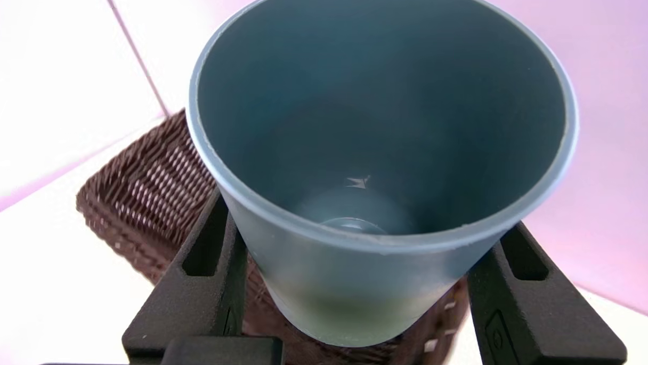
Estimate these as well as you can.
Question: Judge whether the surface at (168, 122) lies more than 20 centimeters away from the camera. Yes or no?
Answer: Yes

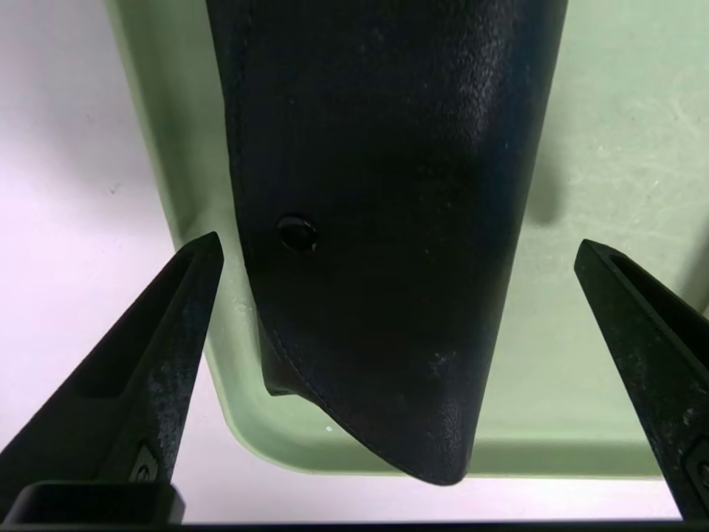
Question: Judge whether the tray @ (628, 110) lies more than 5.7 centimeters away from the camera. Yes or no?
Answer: Yes

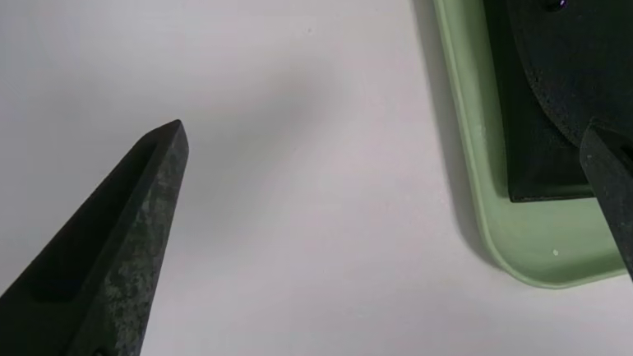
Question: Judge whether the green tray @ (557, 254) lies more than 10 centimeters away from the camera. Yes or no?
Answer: Yes

